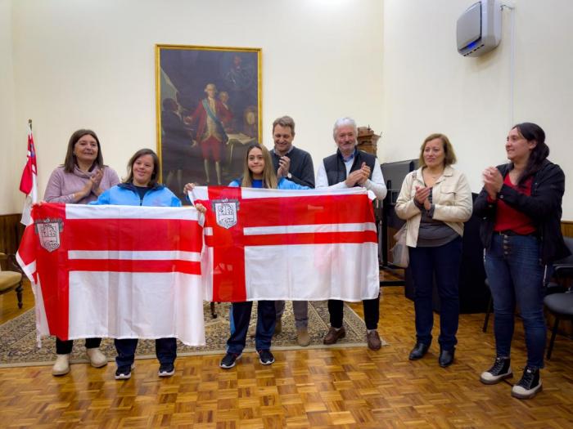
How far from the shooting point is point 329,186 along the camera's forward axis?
313 centimetres

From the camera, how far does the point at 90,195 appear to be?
2.94 metres

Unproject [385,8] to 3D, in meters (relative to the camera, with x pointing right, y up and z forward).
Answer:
(1.62, 3.36, 7.00)

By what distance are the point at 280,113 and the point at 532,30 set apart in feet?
12.7

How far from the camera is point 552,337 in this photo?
116 inches

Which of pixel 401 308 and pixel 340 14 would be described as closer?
pixel 401 308

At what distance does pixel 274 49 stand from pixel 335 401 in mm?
5847

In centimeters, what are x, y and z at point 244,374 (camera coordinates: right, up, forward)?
(-27, -101, 271)

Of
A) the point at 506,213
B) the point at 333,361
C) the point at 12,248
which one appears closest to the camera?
the point at 506,213

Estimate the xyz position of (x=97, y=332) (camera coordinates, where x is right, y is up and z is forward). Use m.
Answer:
(-1.17, -0.73, 2.65)

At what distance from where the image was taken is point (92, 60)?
6.51m

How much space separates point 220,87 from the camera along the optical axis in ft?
22.1

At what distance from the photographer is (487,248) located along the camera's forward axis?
2.55 m

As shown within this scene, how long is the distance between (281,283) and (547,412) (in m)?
1.64

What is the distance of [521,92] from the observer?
12.8ft

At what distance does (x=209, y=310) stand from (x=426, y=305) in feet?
7.41

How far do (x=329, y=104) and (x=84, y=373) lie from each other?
549cm

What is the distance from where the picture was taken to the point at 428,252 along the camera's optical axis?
2844 mm

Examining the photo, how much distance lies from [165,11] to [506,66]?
4.98 m

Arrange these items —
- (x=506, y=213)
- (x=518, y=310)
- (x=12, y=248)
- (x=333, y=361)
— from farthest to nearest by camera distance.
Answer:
(x=12, y=248) > (x=518, y=310) > (x=333, y=361) > (x=506, y=213)

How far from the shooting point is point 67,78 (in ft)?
21.2

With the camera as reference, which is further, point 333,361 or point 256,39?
point 256,39

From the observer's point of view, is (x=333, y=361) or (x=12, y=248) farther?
(x=12, y=248)
